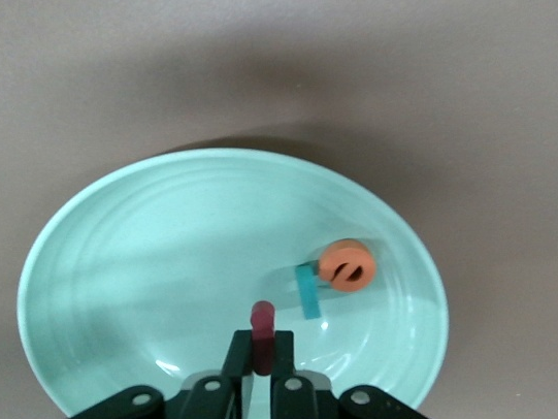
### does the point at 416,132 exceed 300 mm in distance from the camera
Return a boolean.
false

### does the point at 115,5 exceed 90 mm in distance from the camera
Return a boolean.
true

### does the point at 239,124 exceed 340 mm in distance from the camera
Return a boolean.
false

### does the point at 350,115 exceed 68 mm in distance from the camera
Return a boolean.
true

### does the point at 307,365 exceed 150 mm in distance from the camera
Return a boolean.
true

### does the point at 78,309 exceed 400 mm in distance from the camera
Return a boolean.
false

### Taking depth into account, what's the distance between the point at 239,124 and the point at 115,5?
around 64 mm

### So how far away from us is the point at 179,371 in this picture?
around 219 mm

